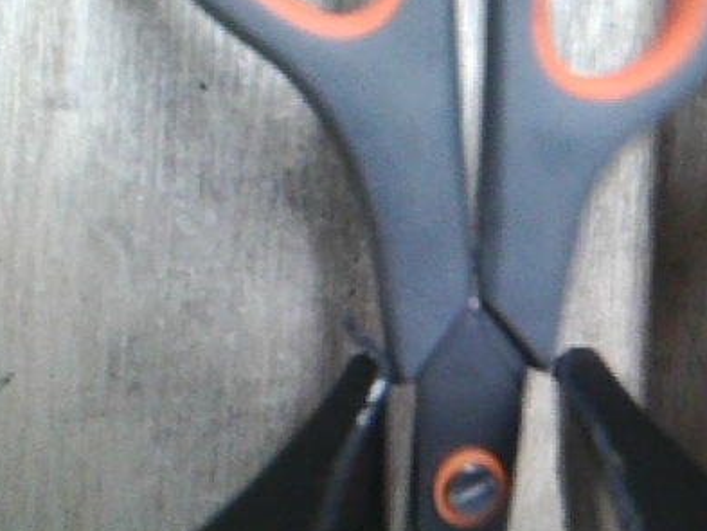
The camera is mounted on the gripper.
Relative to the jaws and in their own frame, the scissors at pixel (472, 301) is 0.2 centimeters to the left, 1.7 centimeters up and 0.0 centimeters back.
